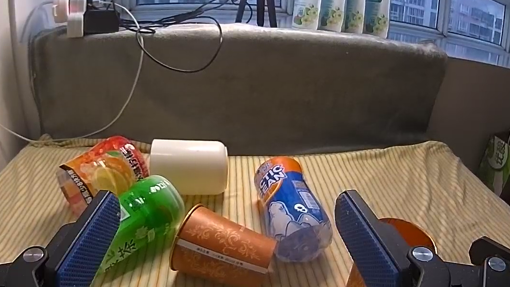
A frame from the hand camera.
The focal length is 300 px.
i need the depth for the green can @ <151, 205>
28.4 cm
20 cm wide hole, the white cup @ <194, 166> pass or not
yes
